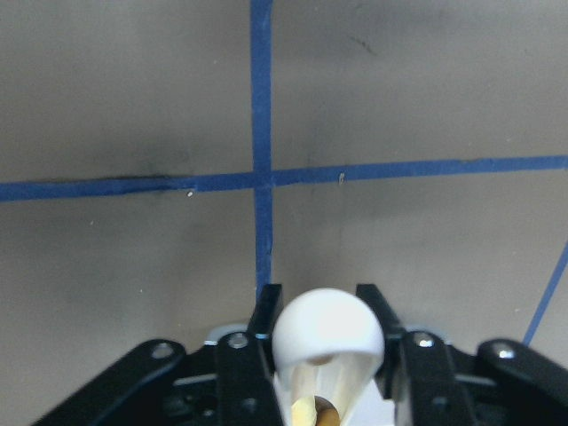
point (268,174) observed depth ... 0.224 meters
distance camera to point (339,169) ... 0.233 meters
more remote of point (229,165) and point (367,376) ... point (229,165)
distance camera to point (195,293) ... 0.251 meters
Euclidean distance point (195,293) to point (229,165) ... 0.086 meters
point (372,169) depth from viewpoint ... 0.238 meters
point (372,169) ↔ point (231,134) distance ... 0.084 meters
